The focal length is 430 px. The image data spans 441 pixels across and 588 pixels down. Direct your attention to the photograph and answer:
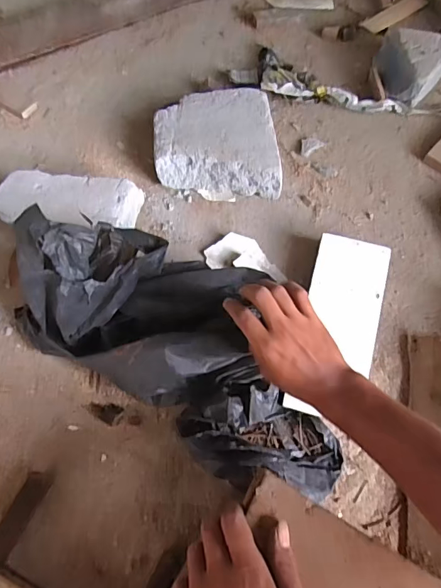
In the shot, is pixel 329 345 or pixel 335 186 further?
pixel 335 186

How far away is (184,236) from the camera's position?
702 millimetres

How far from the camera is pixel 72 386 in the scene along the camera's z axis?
60.9cm

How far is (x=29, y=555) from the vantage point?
0.519 metres

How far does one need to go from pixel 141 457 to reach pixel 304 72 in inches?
27.91

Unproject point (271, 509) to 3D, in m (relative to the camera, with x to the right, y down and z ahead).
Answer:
(0.041, 0.174, 0.349)

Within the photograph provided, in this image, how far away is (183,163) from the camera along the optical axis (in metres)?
0.703

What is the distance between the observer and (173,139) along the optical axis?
69.9cm

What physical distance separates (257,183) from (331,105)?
0.801ft

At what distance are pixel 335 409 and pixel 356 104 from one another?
1.959ft

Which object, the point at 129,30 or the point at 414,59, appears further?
the point at 129,30

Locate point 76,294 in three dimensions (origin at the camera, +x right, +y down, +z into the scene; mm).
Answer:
(-178, 1, 535)

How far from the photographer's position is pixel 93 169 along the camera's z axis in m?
0.762

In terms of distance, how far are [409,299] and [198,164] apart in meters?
0.390

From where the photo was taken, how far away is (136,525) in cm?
54.0

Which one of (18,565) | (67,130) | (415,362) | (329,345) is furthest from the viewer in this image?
(67,130)

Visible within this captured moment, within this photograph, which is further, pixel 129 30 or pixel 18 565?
pixel 129 30

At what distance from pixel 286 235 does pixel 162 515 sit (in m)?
0.440

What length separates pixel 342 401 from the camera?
400 millimetres

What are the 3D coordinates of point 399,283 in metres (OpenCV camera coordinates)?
(0.272, -0.016, 0.656)

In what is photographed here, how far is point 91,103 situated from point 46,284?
463mm

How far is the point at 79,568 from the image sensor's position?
1.697 ft

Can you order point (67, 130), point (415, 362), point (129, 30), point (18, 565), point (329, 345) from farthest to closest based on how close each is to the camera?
point (129, 30) > point (67, 130) > point (415, 362) > point (18, 565) > point (329, 345)
